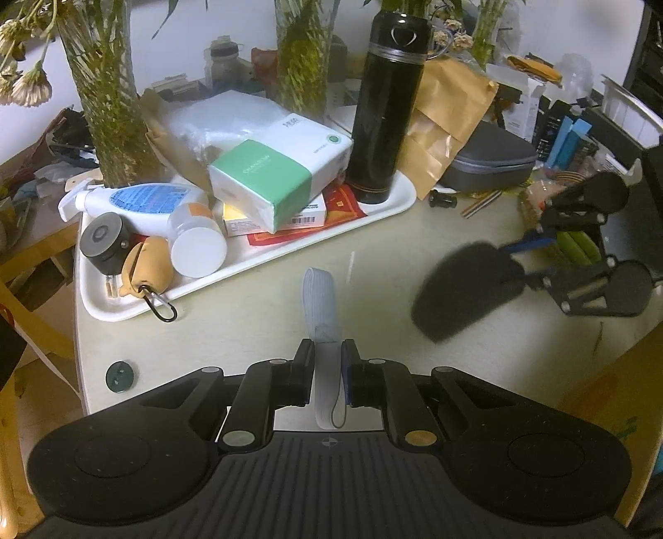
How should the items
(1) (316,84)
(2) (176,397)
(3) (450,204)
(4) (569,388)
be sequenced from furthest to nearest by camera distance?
(3) (450,204), (1) (316,84), (4) (569,388), (2) (176,397)

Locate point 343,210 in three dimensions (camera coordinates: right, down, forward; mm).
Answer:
(18, -79, 359)

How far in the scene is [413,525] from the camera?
3.6 centimetres

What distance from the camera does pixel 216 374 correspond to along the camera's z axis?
9.3 centimetres

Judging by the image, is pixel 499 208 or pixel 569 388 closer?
pixel 569 388

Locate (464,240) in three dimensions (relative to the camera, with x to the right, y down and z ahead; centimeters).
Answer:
(17.5, -4.7, 37.0)

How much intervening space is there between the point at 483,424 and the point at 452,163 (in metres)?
0.381

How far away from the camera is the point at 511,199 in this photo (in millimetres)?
443

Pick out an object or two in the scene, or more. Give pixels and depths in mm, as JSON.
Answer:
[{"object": "tall glossy black flask", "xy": [385, 108], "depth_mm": 289}, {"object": "soft tan pouch", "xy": [147, 265], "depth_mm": 239}, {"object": "pale grey ribbed elastic strap", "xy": [320, 303], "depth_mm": 170}, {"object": "white tray", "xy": [404, 199], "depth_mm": 382}, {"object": "white pill bottle", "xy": [195, 245], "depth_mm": 251}, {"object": "bare table", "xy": [257, 315], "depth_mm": 276}]

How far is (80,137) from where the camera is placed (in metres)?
0.414

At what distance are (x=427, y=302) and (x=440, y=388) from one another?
0.231 meters

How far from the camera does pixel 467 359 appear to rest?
10.61 inches

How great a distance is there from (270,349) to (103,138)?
318 mm

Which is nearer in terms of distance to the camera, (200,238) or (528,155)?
(200,238)

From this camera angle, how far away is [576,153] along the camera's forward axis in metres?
0.441

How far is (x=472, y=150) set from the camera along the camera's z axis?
1.208 feet

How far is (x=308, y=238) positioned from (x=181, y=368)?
7.03 inches

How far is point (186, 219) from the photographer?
25.2cm
